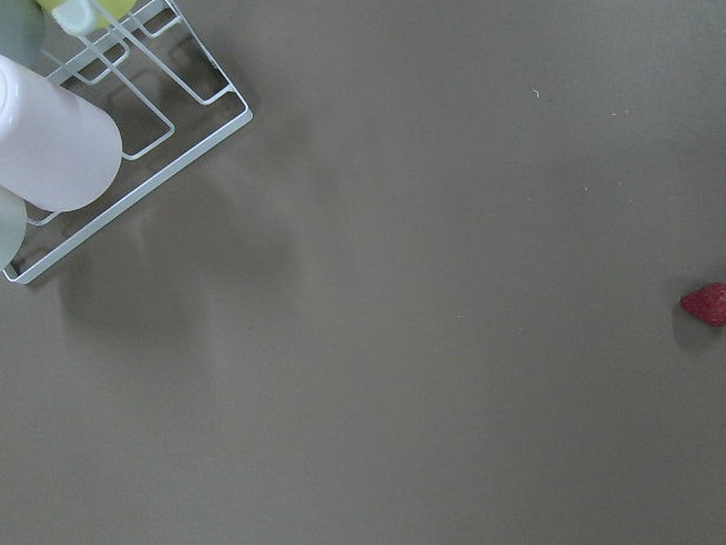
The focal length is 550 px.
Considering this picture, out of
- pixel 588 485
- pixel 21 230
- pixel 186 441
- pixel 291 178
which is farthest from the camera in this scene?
pixel 291 178

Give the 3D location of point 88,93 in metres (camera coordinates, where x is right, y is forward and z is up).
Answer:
(-0.228, 0.460, 0.149)

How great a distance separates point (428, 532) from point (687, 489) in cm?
17.8

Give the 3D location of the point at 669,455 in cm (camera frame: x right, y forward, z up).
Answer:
(21.1, 37.5, -12.6)

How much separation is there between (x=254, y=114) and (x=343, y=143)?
0.253 ft

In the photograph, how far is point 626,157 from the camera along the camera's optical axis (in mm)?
415

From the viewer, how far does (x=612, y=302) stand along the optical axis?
0.397 metres

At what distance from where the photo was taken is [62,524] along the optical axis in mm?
402

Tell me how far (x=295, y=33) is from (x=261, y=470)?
345 millimetres

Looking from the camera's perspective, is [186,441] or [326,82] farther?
[326,82]

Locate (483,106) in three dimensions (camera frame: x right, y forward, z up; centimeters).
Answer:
(9.4, 43.2, 13.0)

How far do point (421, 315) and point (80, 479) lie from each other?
278mm

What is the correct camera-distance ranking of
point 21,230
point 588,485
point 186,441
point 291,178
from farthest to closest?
point 291,178
point 186,441
point 588,485
point 21,230

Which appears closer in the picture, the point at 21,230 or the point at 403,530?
the point at 21,230

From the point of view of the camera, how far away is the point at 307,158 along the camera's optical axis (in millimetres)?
436

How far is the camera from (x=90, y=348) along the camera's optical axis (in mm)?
423

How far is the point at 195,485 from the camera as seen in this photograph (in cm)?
39.9

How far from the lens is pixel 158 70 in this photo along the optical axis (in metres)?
0.460

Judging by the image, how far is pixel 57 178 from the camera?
32.6 centimetres

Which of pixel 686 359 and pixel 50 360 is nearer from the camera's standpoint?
pixel 686 359

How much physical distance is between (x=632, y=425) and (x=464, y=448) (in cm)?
11.8

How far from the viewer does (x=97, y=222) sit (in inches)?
17.08

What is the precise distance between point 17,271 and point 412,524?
359 millimetres
